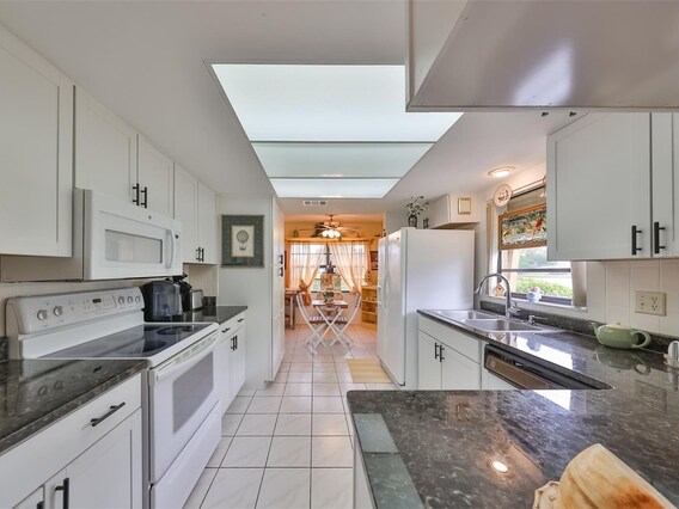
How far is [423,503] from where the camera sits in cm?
49

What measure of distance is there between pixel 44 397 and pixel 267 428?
166 cm

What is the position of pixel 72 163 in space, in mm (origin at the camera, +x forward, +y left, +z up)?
(1146, 1132, 386)

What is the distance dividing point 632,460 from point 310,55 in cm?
142

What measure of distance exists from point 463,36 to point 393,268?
263 centimetres

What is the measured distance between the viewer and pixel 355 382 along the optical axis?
10.1ft

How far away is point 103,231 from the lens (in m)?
1.19

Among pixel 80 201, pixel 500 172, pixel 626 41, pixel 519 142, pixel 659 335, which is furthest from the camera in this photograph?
pixel 500 172

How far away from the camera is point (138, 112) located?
1.39 meters

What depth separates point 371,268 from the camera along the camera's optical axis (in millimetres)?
6048

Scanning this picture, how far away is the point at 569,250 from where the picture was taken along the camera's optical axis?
165cm

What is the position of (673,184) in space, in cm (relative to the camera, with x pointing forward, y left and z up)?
(119, -129, 27)

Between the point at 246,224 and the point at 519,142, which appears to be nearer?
the point at 519,142

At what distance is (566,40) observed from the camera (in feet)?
1.83

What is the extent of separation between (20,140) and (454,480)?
1623mm

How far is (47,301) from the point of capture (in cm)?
124

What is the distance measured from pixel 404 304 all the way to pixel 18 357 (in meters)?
2.60

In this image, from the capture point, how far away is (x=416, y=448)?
0.65 metres

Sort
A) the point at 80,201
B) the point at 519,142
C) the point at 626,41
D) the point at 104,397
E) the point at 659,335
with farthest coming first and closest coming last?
1. the point at 519,142
2. the point at 659,335
3. the point at 80,201
4. the point at 104,397
5. the point at 626,41

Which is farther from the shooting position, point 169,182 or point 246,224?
point 246,224

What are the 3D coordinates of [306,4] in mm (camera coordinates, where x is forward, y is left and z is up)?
(839, 100, 737)

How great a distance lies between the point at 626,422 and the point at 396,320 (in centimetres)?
219

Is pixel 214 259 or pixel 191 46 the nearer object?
pixel 191 46
